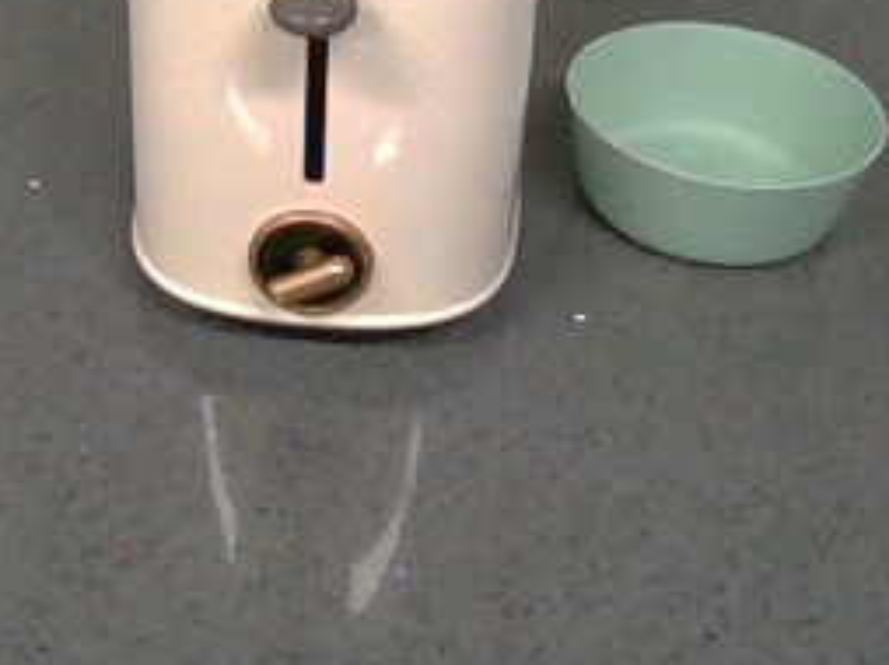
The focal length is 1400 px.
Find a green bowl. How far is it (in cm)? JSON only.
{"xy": [729, 141], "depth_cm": 58.6}
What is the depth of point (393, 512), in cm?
41.3
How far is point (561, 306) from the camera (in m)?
0.498
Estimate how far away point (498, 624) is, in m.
0.379
